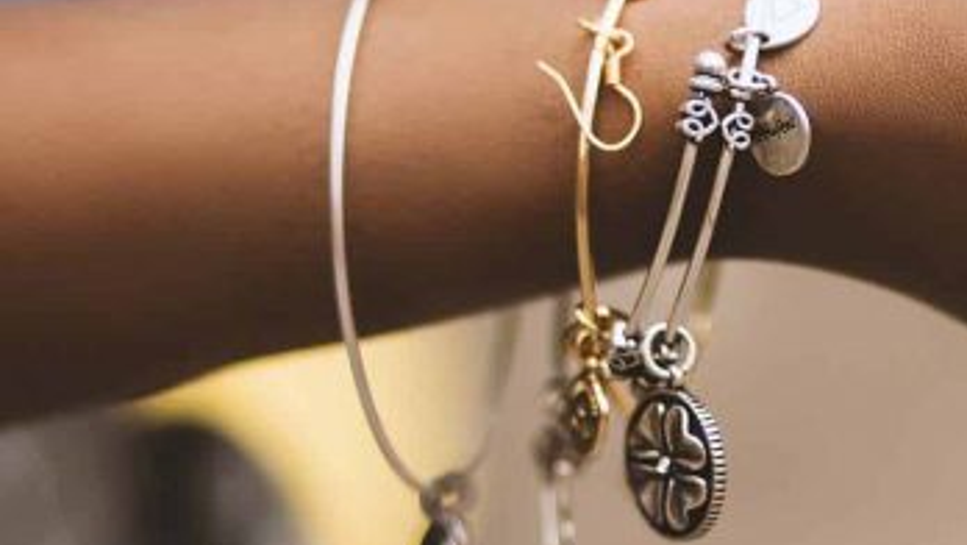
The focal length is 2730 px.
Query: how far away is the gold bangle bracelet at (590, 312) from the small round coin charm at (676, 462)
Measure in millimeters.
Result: 21 millimeters.
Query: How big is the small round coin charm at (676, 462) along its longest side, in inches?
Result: 0.7 inches.
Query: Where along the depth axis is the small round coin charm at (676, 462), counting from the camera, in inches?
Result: 11.8 inches.
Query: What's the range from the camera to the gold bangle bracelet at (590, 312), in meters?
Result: 0.310 meters.
